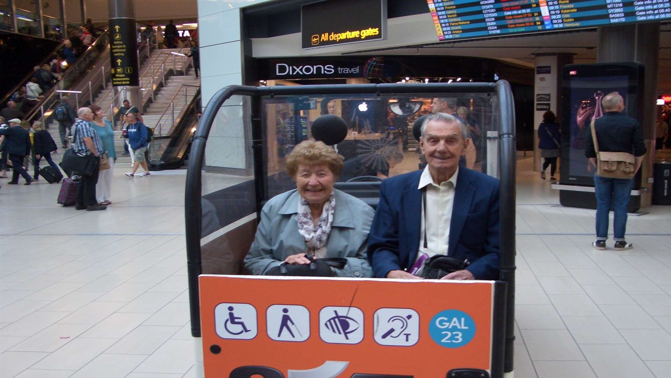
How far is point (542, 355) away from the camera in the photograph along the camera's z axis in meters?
3.54

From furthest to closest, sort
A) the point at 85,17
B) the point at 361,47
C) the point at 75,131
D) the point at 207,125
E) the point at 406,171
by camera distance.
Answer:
1. the point at 85,17
2. the point at 361,47
3. the point at 75,131
4. the point at 406,171
5. the point at 207,125

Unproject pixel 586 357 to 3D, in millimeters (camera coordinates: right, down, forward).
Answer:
(1505, 1011, 3484)

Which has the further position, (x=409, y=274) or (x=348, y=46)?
(x=348, y=46)

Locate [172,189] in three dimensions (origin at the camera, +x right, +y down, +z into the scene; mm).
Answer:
(-3255, 3, 11633)

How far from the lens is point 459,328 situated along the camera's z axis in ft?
6.81

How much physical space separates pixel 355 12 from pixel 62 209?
573 centimetres

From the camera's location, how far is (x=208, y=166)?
2.63 m

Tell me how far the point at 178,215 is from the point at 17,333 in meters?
4.63

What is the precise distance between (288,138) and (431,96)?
0.88m

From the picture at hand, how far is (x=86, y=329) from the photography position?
410cm

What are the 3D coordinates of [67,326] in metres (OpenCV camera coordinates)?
(-1.93, 0.99, 4.19)

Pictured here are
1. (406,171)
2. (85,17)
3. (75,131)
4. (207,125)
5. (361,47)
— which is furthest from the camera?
(85,17)

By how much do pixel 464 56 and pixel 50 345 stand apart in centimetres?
1161

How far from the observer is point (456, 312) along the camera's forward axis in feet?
6.77

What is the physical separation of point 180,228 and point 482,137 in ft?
17.9

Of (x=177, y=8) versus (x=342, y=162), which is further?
(x=177, y=8)

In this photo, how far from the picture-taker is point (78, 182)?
9.14 metres

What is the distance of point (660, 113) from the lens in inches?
1095

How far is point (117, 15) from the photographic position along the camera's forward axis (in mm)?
16781

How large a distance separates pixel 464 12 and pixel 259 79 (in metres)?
5.59

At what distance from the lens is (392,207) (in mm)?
2686
